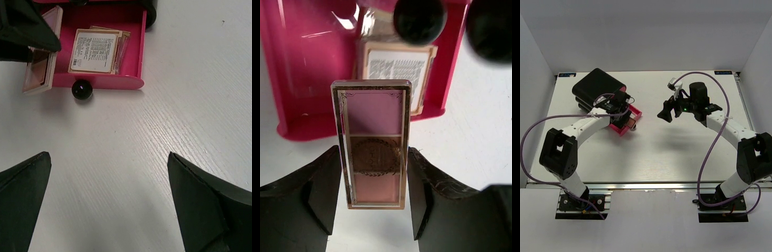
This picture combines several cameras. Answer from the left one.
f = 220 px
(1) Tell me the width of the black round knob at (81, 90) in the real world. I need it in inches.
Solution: The black round knob at (81, 90): about 1.2 inches.
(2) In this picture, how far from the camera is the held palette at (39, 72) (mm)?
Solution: I'd estimate 252 millimetres.
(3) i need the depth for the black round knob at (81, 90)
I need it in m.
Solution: I'd estimate 0.313 metres.
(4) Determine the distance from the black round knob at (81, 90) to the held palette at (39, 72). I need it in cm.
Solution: It comes to 7.3 centimetres.
